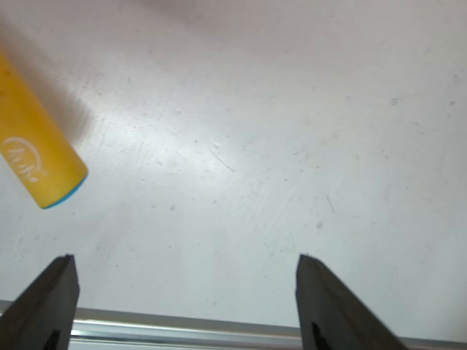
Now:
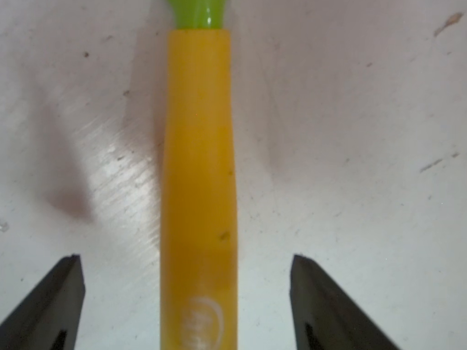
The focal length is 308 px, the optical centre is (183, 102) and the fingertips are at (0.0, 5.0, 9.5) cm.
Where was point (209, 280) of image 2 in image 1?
[4, 125]
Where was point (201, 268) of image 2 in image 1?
out of view
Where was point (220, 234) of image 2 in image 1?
out of view
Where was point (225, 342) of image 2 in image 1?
[46, 160]
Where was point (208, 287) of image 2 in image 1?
[7, 130]
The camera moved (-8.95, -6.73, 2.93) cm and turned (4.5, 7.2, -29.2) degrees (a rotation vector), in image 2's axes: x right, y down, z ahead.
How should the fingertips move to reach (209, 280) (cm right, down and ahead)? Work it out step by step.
Match in image 1: (4, 125)
Lens distortion: small
With the camera's turn undone = (4, 125) rotated by (-4.5, -7.2, 29.2) degrees = (-43, 43)
Parallax in x = -43 − 209 = -252 px
Pixels from centre = -43 − 183 = -226 px
Depth = (focal length × move right − pixels from centre × move ahead) ÷ parallax = (308 × (-8.95) − (-226) × 2.93) ÷ (-252) = (-2756.6 − (-662.18)) ÷ (-252) = -2094.42 ÷ (-252) = 8.3 cm
Right of the camera ≈ 0.7 cm
Down from the camera ≈ 4.5 cm
From the fingertips = (right, down, depth) − fingertips = (0.7, 4.5, 8.3) − (0.0, 5.0, 9.5) = (0.7, -0.5, -1.2) cm
Between the fingers? maybe
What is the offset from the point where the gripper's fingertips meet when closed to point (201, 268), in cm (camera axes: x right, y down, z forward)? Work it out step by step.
Match in image 1: out of view, so can't triangulate
Depth ≈ 8.5 cm
Right of the camera ≈ 0.5 cm
Down from the camera ≈ 4.3 cm
From the fingertips = (right, down, depth) − fingertips = (0.5, 4.3, 8.5) − (0.0, 5.0, 9.5) = (0.5, -0.7, -1.0) cm
Between the fingers? maybe
